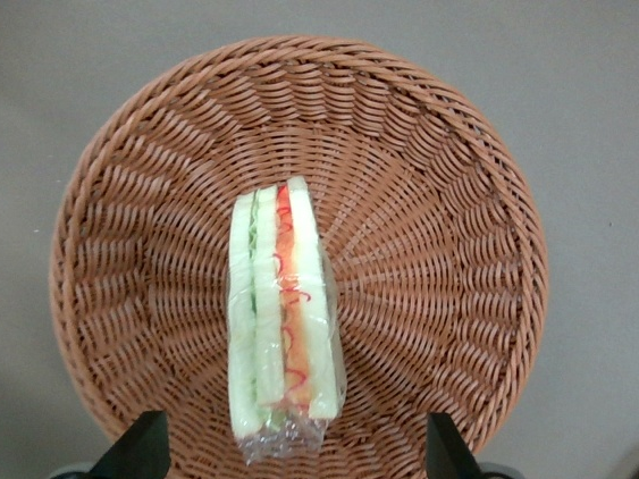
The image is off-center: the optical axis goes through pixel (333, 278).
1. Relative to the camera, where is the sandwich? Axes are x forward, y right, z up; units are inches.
(8.2, -0.9, -0.6)
